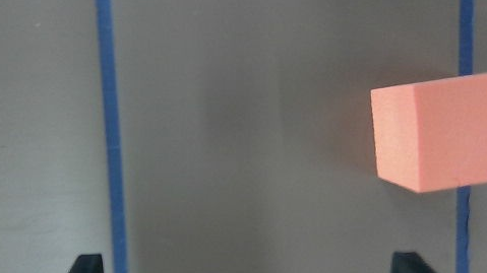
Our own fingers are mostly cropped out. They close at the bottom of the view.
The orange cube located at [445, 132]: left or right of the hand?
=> right
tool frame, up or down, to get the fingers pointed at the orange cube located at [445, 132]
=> up
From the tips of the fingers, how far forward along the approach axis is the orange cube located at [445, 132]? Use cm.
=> 11.9 cm
